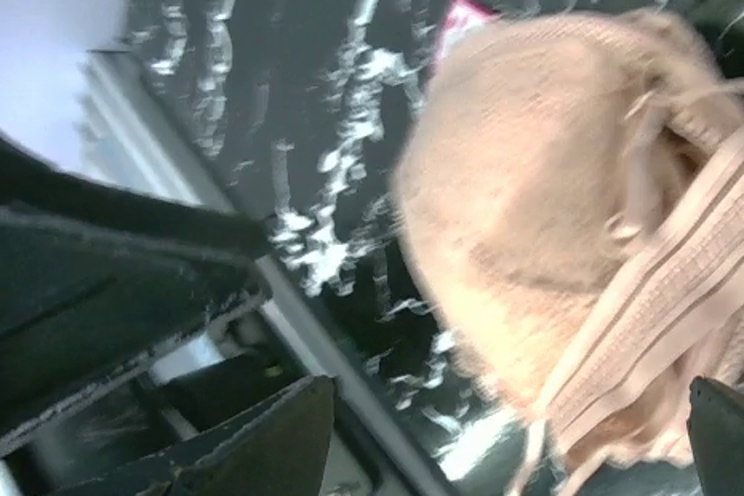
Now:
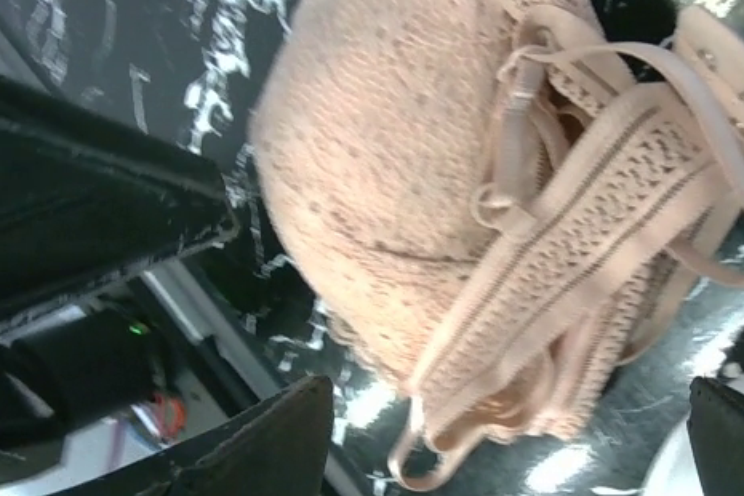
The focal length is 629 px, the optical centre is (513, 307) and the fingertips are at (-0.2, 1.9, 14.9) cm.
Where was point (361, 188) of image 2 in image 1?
[497, 225]
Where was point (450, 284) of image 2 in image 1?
[578, 310]
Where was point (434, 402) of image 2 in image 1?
[557, 425]
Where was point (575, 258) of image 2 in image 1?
[695, 282]
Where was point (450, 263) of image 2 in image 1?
[579, 290]
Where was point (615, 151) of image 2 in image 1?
[733, 180]
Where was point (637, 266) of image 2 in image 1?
out of view
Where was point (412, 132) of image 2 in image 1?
[544, 173]
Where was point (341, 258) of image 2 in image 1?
[476, 290]
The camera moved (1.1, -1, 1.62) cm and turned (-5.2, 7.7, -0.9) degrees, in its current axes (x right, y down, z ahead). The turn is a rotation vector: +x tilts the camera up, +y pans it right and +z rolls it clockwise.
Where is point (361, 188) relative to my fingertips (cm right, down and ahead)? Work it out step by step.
In image 1: (497, 225)
Lens distortion: small
With the camera's turn undone = (497, 225) rotated by (5.2, -7.7, 0.9) degrees = (412, 164)
Disparity in x = 412 - 361 = 51 px
Pixels from centre = 412 - 513 = -101 px
Depth = (focal length · move right - pixels from centre · move ahead) / disparity = (629 · 1.1 - (-101) · 1.62) / 51 = (691.9 - (-163.62)) / 51 = 855.52 / 51 = 16.8 cm
Right of the camera = (x - centre x) · depth / focal length = (361 - 513) · 16.8 / 629 = -4.1 cm
Down from the camera = (y - centre y) · depth / focal length = (188 - 307) · 16.8 / 629 = -3.2 cm
Offset = (right, down, depth) - fingertips = (-4.1, -3.2, 16.8) - (-0.2, 1.9, 14.9) = (-3.9, -5.1, 1.9) cm
Between the fingers? no
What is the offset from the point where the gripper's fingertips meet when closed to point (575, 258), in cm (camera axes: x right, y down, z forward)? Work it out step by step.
In image 1: (695, 282)
Lens distortion: small
With the camera's turn undone = (695, 282) rotated by (5.2, -7.7, 0.9) degrees = (608, 228)
Disparity in x = 608 - 575 = 33 px
Pixels from centre = 608 - 513 = 95 px
Depth = (focal length · move right - pixels from centre · move ahead) / disparity = (629 · 1.1 - 95 · 1.62) / 33 = (691.9 - 153.9) / 33 = 538 / 33 = 16.3 cm
Right of the camera = (x - centre x) · depth / focal length = (575 - 513) · 16.3 / 629 = 1.6 cm
Down from the camera = (y - centre y) · depth / focal length = (258 - 307) · 16.3 / 629 = -1.3 cm
Offset = (right, down, depth) - fingertips = (1.6, -1.3, 16.3) - (-0.2, 1.9, 14.9) = (1.8, -3.2, 1.4) cm
Between the fingers? no
